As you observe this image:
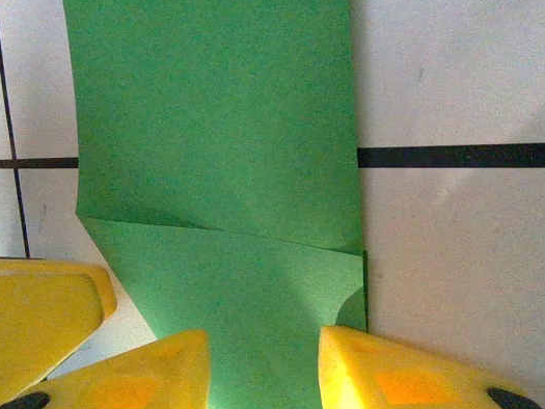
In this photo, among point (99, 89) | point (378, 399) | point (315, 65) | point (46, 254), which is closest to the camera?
point (378, 399)

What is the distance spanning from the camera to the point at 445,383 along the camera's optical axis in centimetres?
6.7

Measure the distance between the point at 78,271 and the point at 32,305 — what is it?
17 millimetres

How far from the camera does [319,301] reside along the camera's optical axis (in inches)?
3.69

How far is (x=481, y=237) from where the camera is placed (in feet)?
0.24

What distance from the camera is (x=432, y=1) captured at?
7.2 centimetres

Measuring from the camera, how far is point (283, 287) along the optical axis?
0.323 ft

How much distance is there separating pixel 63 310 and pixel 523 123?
0.11 m

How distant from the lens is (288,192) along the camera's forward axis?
0.09 m

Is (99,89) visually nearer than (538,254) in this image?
No

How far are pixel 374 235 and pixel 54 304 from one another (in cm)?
7.8

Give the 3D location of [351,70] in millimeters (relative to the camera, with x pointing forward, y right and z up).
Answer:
(81, 16, 27)

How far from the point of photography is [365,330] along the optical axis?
0.291ft

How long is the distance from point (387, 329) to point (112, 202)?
0.09 meters

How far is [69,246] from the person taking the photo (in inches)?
6.04

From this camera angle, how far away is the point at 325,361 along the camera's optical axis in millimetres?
87

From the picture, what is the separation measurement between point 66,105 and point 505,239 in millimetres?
136

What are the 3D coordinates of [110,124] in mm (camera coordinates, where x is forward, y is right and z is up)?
(125, -51, 25)

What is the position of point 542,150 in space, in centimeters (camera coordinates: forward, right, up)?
(6.7, 4.3, 0.9)

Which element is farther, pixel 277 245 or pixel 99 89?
pixel 99 89

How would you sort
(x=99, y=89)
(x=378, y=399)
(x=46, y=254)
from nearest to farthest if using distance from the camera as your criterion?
(x=378, y=399) → (x=99, y=89) → (x=46, y=254)
